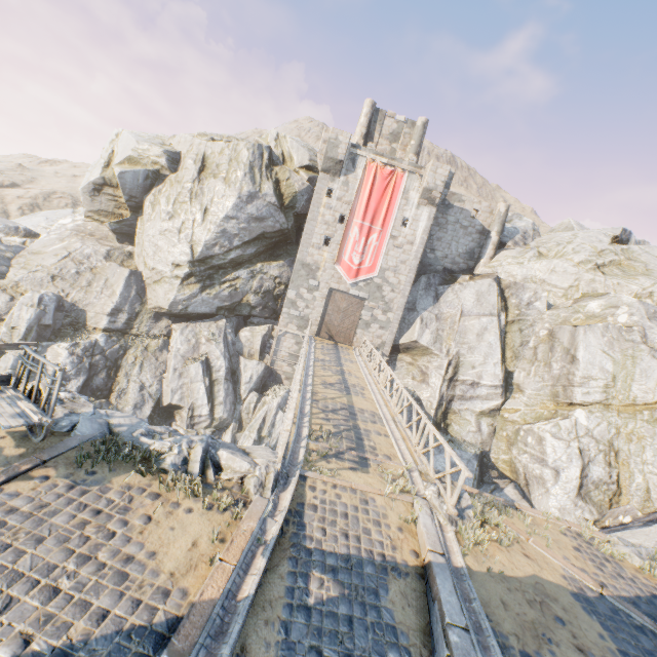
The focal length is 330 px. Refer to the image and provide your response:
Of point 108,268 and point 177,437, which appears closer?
point 177,437

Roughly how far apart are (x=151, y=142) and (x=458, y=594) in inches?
1358

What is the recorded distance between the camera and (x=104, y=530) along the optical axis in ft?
16.8

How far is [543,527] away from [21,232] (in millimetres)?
37990

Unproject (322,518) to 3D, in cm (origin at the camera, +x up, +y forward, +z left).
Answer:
(-402, 694, 12)

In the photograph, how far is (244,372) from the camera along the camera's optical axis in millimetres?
24703

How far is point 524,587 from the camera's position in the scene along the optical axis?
6477 mm

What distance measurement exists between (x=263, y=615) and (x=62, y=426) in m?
5.62

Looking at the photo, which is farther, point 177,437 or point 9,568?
point 177,437

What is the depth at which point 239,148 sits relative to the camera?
25.3 metres

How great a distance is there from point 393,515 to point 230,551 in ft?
12.9

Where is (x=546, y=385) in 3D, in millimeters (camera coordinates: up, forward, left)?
(-3745, 21594, -14340)

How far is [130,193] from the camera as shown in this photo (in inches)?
1036

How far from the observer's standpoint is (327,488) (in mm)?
7758

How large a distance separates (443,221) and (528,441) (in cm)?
1778

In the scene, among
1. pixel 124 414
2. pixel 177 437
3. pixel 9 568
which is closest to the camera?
pixel 9 568

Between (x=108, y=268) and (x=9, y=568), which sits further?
(x=108, y=268)

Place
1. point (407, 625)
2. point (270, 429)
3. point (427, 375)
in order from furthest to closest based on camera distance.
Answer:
1. point (427, 375)
2. point (270, 429)
3. point (407, 625)

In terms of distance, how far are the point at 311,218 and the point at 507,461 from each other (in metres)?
21.3

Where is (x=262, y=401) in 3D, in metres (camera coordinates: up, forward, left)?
(-5.48, 24.55, 4.95)

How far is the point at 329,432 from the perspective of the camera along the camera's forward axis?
1032 centimetres

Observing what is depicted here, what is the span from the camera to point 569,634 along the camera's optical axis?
5.71 meters

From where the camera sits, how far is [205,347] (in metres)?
24.4
